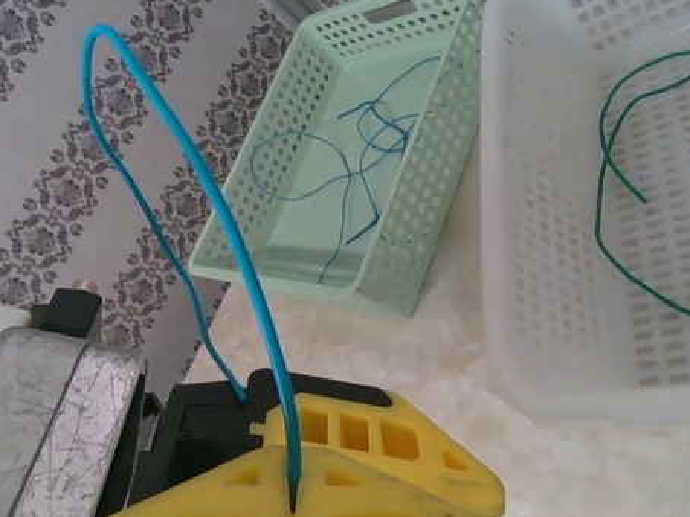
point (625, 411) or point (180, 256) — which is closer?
point (625, 411)

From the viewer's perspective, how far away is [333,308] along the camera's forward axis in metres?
0.577

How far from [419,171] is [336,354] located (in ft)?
0.590

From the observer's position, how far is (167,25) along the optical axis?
68.2 centimetres

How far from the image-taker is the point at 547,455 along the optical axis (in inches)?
15.41

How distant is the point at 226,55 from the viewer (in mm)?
740

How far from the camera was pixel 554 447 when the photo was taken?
1.281 ft

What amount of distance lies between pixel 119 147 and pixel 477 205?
0.403 metres

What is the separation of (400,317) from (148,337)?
35.1 cm

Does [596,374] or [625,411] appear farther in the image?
[596,374]

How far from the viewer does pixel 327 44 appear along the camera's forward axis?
2.368 ft

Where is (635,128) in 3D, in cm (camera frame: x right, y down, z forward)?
(20.8, -9.4, 44.9)

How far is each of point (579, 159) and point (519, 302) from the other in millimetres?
158

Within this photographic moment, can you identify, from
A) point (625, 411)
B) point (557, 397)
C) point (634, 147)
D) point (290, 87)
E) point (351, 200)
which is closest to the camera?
point (625, 411)

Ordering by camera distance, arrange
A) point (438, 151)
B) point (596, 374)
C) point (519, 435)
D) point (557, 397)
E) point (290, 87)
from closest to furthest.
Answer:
point (557, 397) → point (596, 374) → point (519, 435) → point (438, 151) → point (290, 87)

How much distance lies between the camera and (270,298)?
0.646 metres

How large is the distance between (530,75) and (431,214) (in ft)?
0.436

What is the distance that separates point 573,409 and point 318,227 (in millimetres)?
397

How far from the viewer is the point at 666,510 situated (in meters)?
0.339

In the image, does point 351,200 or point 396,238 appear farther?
point 351,200

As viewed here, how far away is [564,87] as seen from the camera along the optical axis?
0.469 meters

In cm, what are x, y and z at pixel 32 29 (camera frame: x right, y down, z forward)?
(-32.0, -23.5, 58.4)

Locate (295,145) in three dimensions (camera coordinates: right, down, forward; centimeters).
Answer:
(-6.0, -13.4, 71.0)
